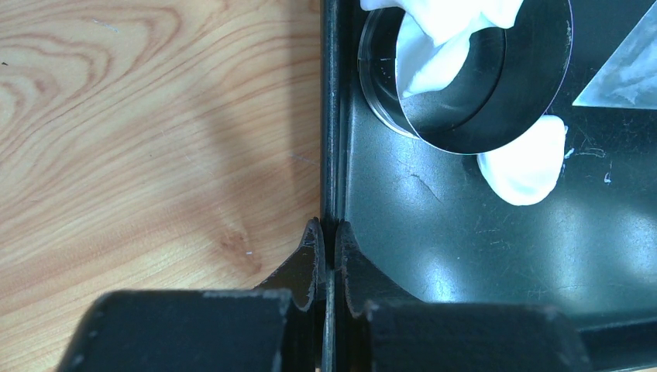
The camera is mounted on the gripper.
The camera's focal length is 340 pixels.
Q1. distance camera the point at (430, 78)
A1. It's about 132 mm away.

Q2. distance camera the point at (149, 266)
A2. It's about 155 mm away.

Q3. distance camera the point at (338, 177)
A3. It's about 148 mm away.

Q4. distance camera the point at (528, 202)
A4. It's about 164 mm away.

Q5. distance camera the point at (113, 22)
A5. It's about 119 mm away.

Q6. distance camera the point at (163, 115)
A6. It's about 133 mm away.

